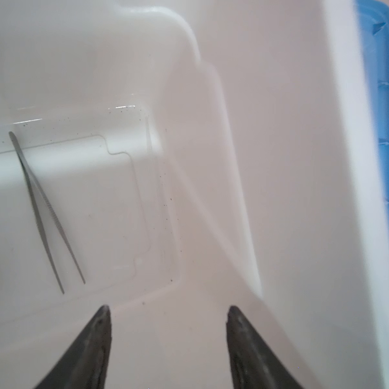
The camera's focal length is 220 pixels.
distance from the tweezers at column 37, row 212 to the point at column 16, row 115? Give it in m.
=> Looks like 0.081 m.
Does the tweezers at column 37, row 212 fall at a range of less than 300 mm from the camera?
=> yes
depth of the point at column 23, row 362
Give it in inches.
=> It's roughly 7.0 in from the lens.
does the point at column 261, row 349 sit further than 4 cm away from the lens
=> yes
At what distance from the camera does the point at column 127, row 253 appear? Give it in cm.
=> Maybe 20.9 cm.
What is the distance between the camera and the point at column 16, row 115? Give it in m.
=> Its depth is about 0.168 m.
